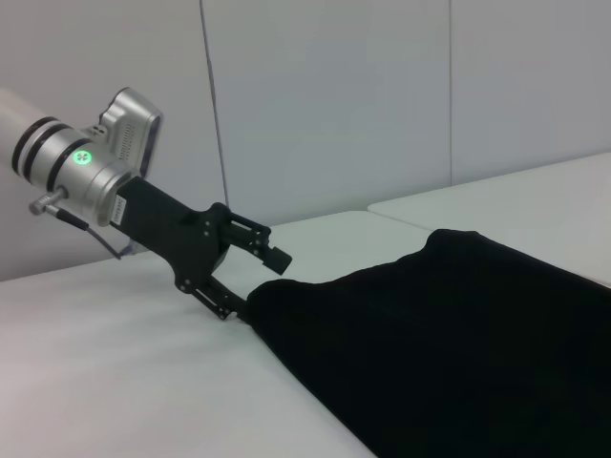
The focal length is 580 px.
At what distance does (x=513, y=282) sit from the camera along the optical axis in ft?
1.720

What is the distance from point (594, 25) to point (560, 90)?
0.430 feet

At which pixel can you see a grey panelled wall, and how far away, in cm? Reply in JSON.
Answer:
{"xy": [334, 105], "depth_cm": 84.7}

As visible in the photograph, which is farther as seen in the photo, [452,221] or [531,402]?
[452,221]

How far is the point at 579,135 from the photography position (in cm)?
108.9

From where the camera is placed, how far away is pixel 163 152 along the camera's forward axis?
2.468 feet

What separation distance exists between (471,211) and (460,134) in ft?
0.694

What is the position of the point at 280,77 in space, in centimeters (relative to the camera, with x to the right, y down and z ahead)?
(-4.4, -21.1, 79.9)

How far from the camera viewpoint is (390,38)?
2.823 ft

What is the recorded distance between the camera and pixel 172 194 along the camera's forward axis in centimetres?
77.1

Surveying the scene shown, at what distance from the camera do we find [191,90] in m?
0.750

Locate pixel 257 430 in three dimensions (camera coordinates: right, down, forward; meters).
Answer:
(-0.032, 0.119, 0.344)

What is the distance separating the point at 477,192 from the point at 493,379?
581mm

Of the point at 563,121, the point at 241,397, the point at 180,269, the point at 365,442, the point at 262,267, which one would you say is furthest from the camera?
the point at 563,121

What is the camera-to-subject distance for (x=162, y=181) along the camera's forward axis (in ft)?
2.501

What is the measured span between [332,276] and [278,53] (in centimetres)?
35.7

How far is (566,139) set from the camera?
1076mm

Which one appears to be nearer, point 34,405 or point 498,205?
point 34,405
